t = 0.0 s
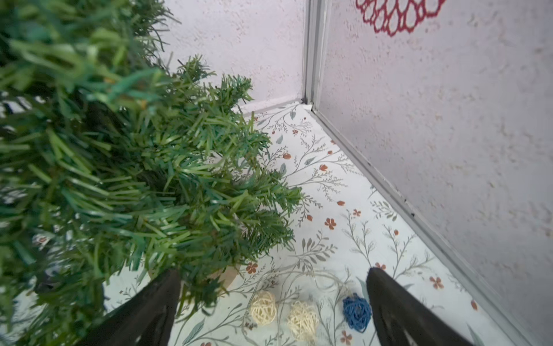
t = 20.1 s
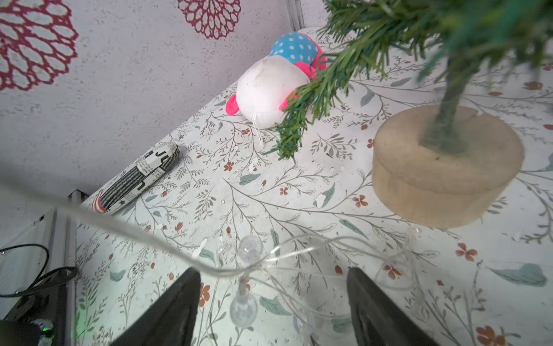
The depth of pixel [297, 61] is 0.333 m.
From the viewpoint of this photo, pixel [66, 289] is 0.252 m away.
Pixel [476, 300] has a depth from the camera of 0.132 m.
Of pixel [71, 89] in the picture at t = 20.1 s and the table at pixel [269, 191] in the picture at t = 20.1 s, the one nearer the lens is the table at pixel [269, 191] in the picture at t = 20.1 s.
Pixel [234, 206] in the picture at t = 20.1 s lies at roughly 0.252 m from the camera.
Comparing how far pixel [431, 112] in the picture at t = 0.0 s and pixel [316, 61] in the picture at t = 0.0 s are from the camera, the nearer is pixel [431, 112] in the picture at t = 0.0 s.
